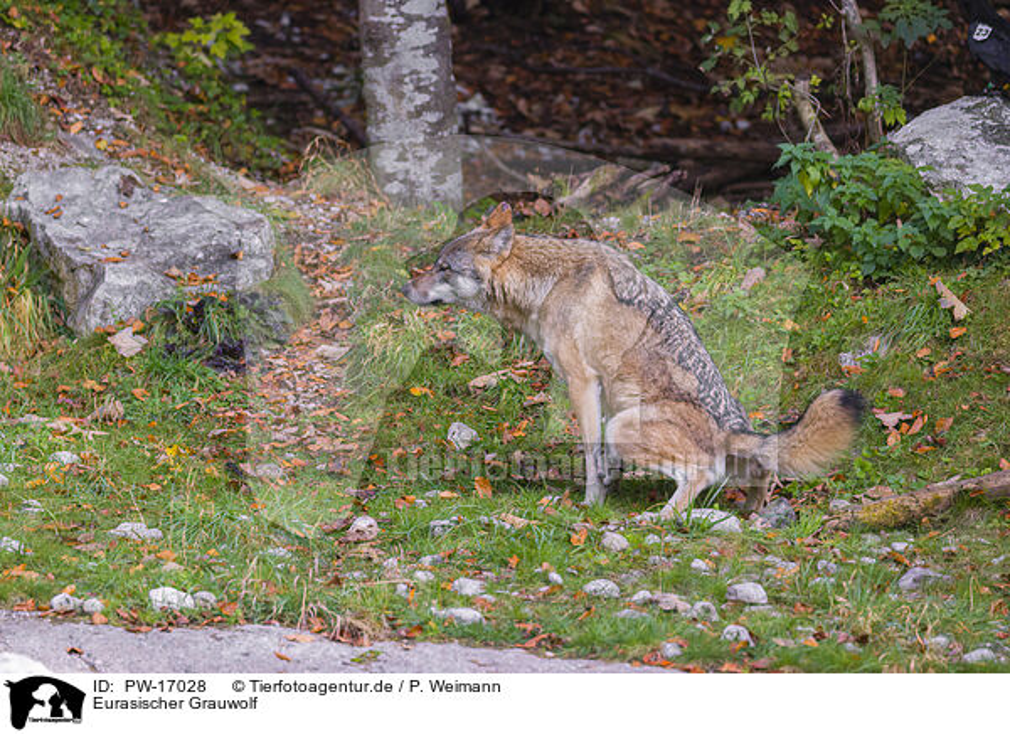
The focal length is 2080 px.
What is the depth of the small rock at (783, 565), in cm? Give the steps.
Edge pixels: (764, 558), (798, 569)
Physical size ≈ 20.3 cm
Size in pixels = √((798 - 764)² + (569 - 558)²) = 36 px
Depth = focal length · physical size / size in pixels = 2080 · 20.3 / 36 = 1172.9 cm
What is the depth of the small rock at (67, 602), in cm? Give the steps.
Edge pixels: (49, 602), (80, 602)
Physical size ≈ 15.9 cm
Size in pixels = 80 - 49 = 31 px
Depth = focal length · physical size / size in pixels = 2080 · 15.9 / 31 = 1066.8 cm
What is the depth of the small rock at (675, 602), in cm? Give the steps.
Edge pixels: (653, 600), (691, 606)
Physical size ≈ 20.0 cm
Size in pixels = √((691 - 653)² + (606 - 600)²) = 38 px
Depth = focal length · physical size / size in pixels = 2080 · 20.0 / 38 = 1094.7 cm
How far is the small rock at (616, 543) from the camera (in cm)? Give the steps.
Edge pixels: (600, 543), (629, 543)
Physical size ≈ 17.3 cm
Size in pixels = 629 - 600 = 29 px
Depth = focal length · physical size / size in pixels = 2080 · 17.3 / 29 = 1240.8 cm
